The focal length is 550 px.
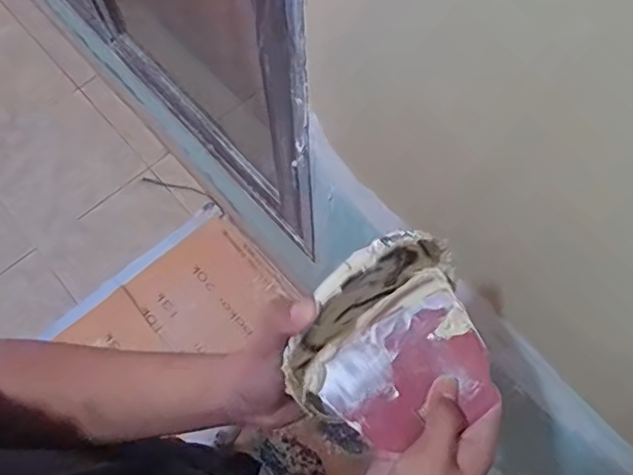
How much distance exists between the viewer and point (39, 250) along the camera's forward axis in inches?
61.60

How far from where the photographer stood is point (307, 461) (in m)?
1.34

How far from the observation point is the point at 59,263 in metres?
1.55

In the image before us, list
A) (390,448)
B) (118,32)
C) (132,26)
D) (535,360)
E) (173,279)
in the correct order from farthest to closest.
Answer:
(132,26) → (173,279) → (118,32) → (535,360) → (390,448)

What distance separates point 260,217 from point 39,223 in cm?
64.5

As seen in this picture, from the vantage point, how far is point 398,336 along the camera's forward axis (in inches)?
15.37

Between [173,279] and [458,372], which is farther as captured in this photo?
[173,279]

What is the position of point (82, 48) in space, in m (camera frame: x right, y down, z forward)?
(-0.652, -0.528, 1.546)

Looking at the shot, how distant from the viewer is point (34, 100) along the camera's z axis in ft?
5.64

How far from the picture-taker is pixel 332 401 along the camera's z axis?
37.9cm

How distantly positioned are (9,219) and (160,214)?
0.42 metres

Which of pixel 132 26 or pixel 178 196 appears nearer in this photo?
pixel 178 196

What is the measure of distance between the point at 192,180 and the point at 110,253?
309 millimetres

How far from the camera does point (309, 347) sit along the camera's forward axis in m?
0.38

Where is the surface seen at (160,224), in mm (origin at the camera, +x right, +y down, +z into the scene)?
(-448, -36, 1589)

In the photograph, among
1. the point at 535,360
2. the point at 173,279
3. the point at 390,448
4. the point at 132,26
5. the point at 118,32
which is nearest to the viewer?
the point at 390,448

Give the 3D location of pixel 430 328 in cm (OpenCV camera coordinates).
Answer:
(8.1, 6.5, 39.4)

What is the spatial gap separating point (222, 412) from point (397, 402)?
0.12 metres

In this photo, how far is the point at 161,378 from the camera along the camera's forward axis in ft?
1.28

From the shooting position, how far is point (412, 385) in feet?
1.26

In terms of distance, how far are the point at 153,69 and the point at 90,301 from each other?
645 millimetres

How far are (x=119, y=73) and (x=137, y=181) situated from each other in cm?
30.7
